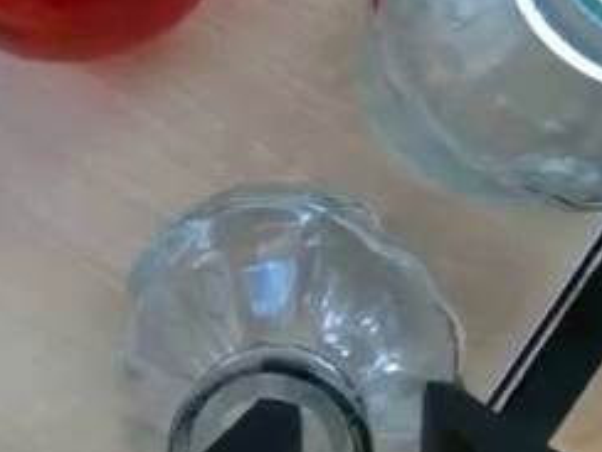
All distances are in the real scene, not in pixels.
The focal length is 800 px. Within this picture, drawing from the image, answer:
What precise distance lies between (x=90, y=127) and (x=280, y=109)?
43 millimetres

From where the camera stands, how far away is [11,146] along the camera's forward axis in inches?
7.18

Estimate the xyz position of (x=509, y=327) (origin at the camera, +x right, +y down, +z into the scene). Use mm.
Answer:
(46, 23, 178)

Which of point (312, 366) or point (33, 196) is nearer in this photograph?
point (312, 366)

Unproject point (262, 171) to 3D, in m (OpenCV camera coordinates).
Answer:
(-0.009, -0.012, 0.180)

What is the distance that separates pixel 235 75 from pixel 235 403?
9.0 centimetres

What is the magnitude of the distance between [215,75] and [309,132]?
0.95 inches

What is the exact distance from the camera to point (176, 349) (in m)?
0.124

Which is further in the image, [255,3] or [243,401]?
[255,3]

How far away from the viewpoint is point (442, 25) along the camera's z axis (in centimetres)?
9.9

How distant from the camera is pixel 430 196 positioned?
17.8cm

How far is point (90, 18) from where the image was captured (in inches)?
5.92

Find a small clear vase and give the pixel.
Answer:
(275, 332)

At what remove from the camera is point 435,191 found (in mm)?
178

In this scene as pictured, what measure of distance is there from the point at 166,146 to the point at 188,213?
16 mm

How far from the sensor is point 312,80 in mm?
179

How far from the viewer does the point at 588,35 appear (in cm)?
8.9
